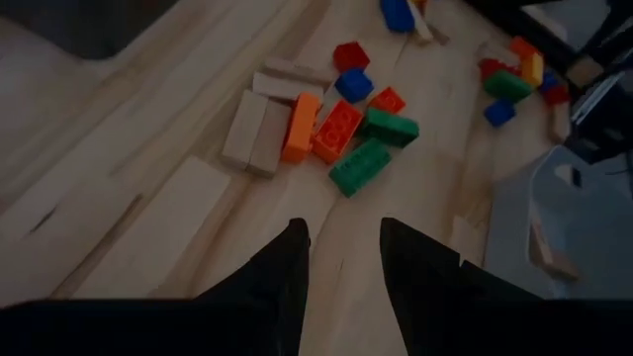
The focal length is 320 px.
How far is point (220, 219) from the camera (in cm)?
26.9
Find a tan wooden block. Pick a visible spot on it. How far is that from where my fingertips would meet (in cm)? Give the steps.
Where the fingertips would meet: at (348, 237), depth ≈ 11.0 cm
Tan wooden block: at (251, 110), depth ≈ 30.5 cm
Forward = object depth − fingertip depth = 30.5 − 11.0 = 19.5 cm
Right of the fingertips ≈ -7.4 cm
Down from the fingertips ≈ -8.7 cm
Distance = √(forward² + right² + down²) = √(19.5² + (-7.4)² + (-8.7)²) = 22.6 cm
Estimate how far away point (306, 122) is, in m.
0.302
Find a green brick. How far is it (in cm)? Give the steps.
Position in the image: (357, 168)
Edges: (350, 153), (371, 179)
Apparent size = √((371 − 350)² + (179 − 153)²) = 33 px
Real size ≈ 3.3 cm
Depth = focal length × real size / apparent size = 320 × 3.3 / 33 = 32.0 cm
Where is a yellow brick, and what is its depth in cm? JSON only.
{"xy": [532, 64], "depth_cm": 53.2}
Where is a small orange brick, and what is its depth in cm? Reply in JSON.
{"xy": [298, 146], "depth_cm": 28.9}
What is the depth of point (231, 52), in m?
0.340
